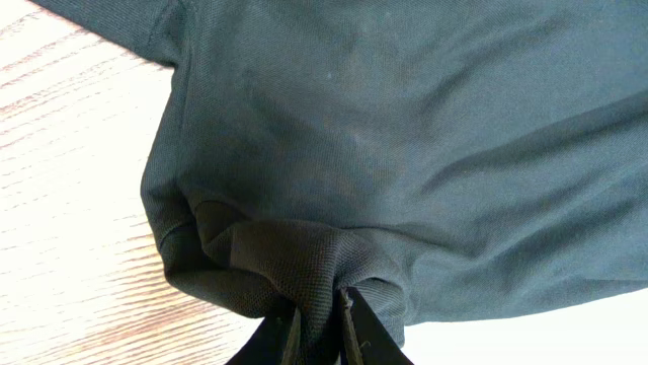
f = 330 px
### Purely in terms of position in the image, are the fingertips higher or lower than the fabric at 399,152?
The fingertips are lower in the image.

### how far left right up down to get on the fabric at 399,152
Adjust 4.3 centimeters to the right and 0.5 centimeters up.

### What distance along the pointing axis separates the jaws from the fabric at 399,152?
The fabric at 399,152: 10.6 centimeters.

